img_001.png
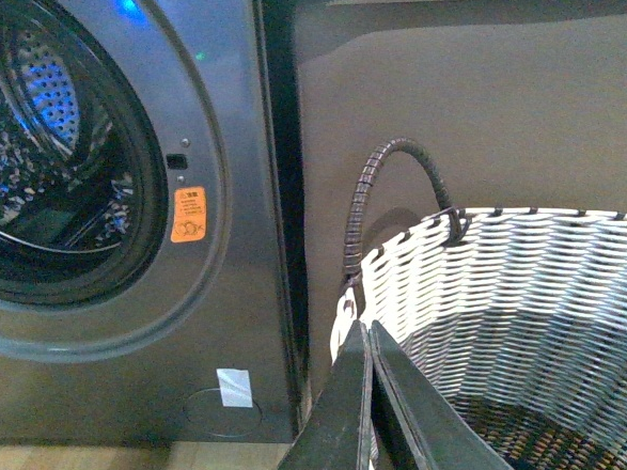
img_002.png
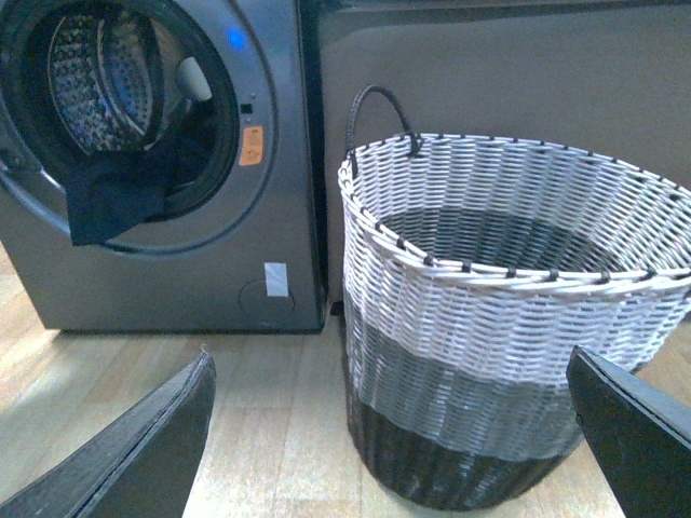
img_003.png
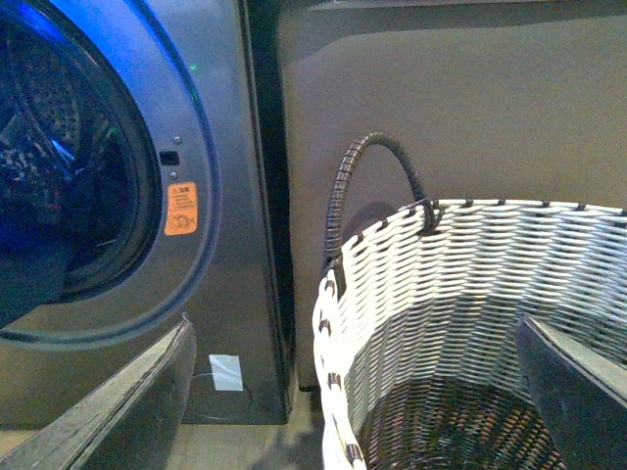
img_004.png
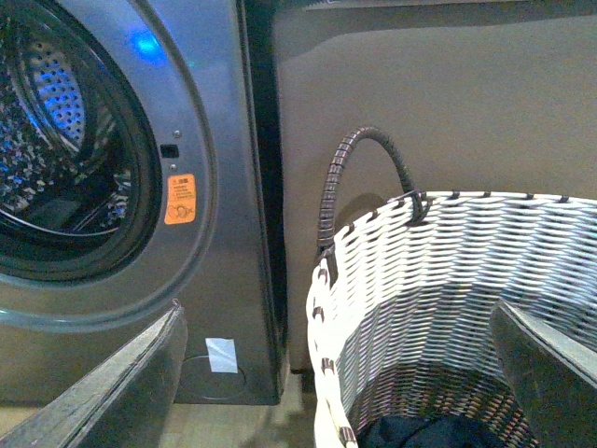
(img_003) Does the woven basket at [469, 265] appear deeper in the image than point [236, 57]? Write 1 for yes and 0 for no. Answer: 1
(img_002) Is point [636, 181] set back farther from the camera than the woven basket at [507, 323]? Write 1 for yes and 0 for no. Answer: 1
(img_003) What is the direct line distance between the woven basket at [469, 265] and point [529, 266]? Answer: ~6.3 cm
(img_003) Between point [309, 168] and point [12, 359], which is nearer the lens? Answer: Point [309, 168]
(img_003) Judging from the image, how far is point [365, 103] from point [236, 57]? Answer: ~12.6 cm
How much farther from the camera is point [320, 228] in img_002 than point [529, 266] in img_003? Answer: 31.1 cm
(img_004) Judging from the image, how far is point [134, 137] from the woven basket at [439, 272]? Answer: ~36.7 cm
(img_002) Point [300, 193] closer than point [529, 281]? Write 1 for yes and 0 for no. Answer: 0
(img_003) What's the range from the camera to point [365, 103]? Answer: ~37.3 cm
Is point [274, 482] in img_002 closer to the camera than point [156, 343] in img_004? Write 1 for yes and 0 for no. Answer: 0
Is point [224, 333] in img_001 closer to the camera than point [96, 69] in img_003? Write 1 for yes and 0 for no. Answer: 0
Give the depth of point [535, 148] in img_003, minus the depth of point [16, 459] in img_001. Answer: -27.0 cm
